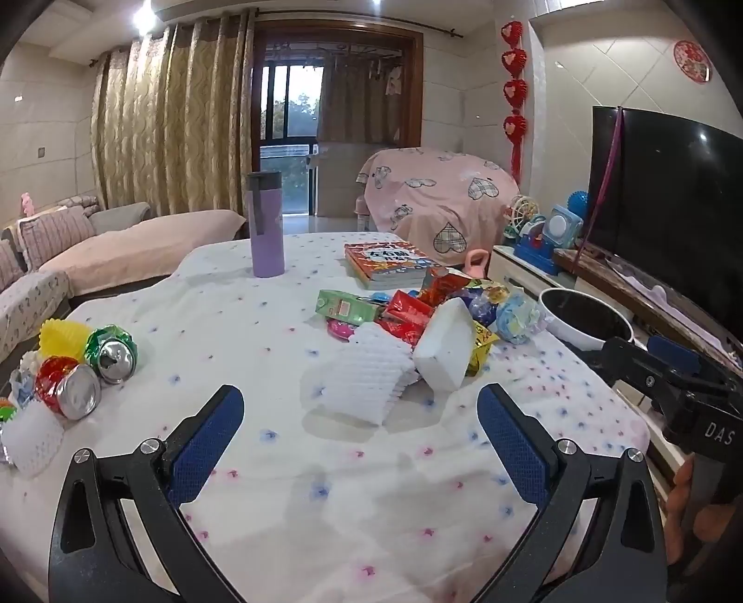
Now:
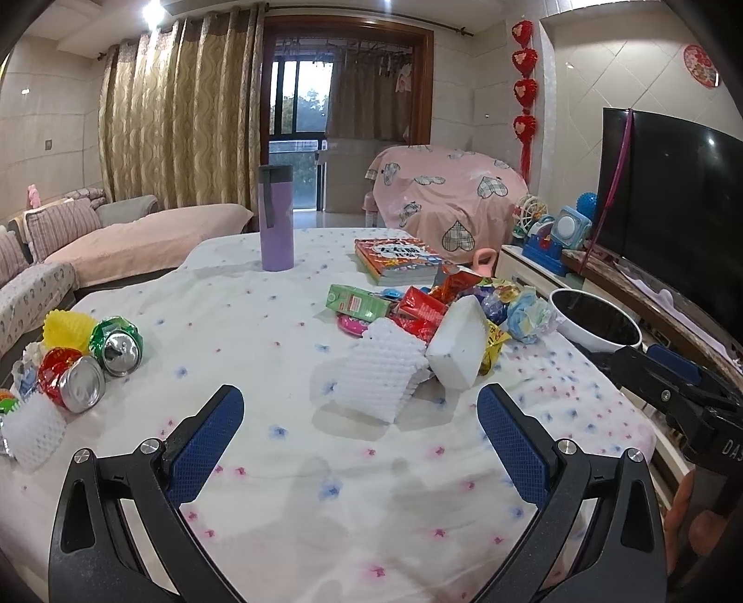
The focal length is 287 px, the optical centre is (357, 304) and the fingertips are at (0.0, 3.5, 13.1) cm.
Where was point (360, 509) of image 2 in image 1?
[349, 509]
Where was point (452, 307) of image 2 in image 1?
[438, 310]
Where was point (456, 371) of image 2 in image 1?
[443, 373]
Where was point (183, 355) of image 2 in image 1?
[176, 362]
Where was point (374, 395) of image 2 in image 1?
[362, 398]
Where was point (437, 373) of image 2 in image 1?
[424, 375]
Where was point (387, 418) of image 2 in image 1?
[375, 420]
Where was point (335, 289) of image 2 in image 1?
[324, 294]
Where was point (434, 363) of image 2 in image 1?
[421, 365]
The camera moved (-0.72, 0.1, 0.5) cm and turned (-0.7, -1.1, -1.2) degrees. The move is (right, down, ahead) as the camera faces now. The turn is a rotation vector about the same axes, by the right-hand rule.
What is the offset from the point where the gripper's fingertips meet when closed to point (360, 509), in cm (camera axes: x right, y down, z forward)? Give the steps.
Match in image 1: (349, 509)
Lens distortion: too large to triangulate
Depth ≈ 16.0 cm
Right of the camera ≈ 0.2 cm
Down from the camera ≈ 14.0 cm
Offset = (right, down, depth) - fingertips = (0.2, 14.0, 16.0) - (0.0, 3.5, 13.1) = (0.2, 10.5, 2.9) cm
Between the fingers? no
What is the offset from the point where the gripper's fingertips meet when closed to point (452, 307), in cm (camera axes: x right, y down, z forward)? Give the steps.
Match in image 1: (438, 310)
Lens distortion: small
Without the rotation = (438, 310) rotated by (0.7, 1.1, 1.2) degrees = (444, 308)
Disparity in x = 444 - 452 = -8 px, too small to triangulate
Depth ≈ 26.6 cm
Right of the camera ≈ 9.1 cm
Down from the camera ≈ 0.3 cm
Offset = (right, down, depth) - fingertips = (9.1, 0.3, 26.6) - (0.0, 3.5, 13.1) = (9.1, -3.2, 13.5) cm
Between the fingers? no
